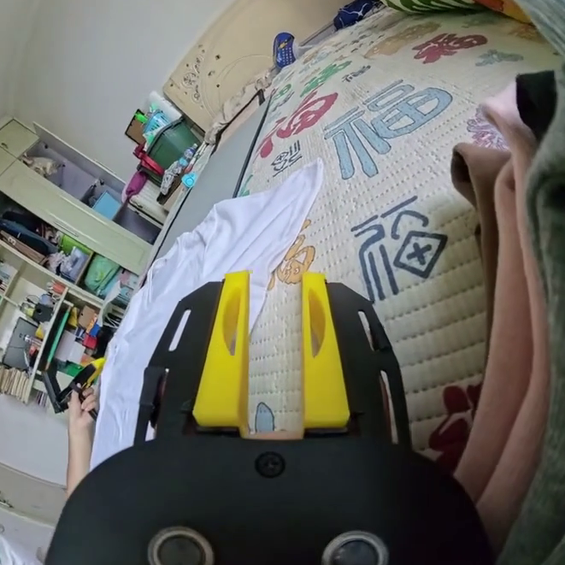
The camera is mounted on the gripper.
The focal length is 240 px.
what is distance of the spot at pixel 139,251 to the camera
100.7in
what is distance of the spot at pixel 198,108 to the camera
64.7in
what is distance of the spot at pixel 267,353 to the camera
7.7in
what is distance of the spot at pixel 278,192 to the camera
11.4in
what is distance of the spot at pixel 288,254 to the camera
9.2in
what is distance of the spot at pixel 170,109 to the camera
64.6in
